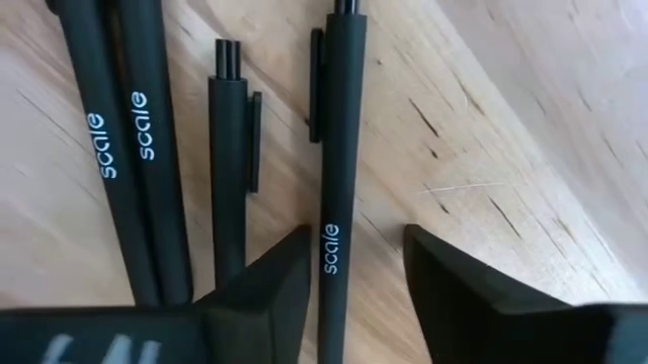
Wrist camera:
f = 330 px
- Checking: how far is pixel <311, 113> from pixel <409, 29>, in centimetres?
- My estimate is 3.4 centimetres.
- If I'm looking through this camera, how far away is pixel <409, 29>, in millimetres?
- Estimated at 85 millimetres.
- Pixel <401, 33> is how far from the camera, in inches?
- I'd say 3.4 inches.
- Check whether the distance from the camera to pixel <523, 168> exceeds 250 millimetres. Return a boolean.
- false
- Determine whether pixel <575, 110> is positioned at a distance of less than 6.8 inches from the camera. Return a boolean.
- true
